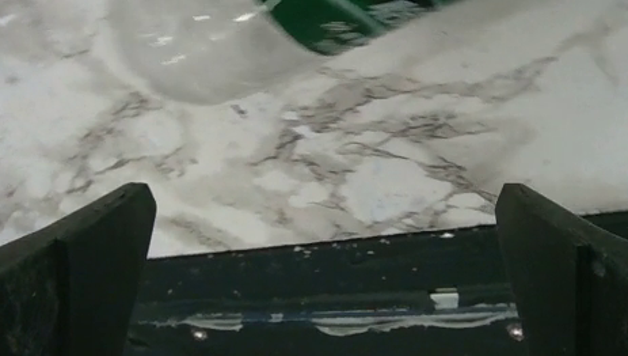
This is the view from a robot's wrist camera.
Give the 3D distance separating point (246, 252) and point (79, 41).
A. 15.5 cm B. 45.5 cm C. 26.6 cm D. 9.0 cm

A. 15.5 cm

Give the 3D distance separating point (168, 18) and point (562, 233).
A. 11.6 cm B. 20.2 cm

B. 20.2 cm

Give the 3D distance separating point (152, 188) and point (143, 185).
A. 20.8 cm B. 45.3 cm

A. 20.8 cm

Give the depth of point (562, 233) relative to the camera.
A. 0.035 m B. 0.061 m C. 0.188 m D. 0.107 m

D. 0.107 m

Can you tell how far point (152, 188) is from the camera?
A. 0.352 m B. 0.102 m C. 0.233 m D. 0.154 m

A. 0.352 m

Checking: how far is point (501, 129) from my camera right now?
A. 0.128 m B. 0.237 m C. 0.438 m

B. 0.237 m

